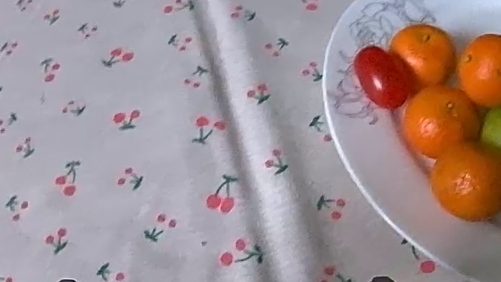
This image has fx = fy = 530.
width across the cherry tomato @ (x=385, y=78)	2.1 cm.
